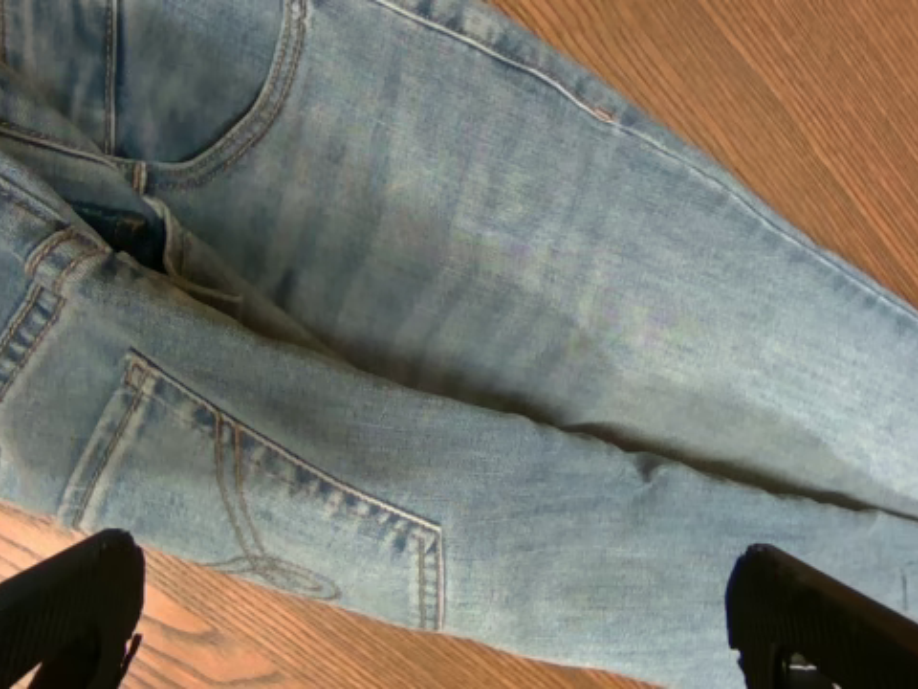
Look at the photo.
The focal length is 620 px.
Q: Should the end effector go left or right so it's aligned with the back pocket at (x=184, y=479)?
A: left
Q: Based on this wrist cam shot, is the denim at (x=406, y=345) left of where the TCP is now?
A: Yes.
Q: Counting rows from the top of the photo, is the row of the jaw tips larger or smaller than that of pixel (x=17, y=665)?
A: Smaller.
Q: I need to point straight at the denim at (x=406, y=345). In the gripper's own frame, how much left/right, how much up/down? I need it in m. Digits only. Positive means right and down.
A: [-0.015, 0.054]
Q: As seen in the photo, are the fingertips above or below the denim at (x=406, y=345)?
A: Below.
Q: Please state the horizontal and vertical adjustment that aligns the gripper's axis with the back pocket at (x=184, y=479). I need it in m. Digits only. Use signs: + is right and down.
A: [-0.096, 0.075]
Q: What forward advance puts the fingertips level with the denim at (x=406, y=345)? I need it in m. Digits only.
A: 0.188
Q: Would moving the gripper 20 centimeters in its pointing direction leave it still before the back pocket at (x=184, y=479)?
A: No.
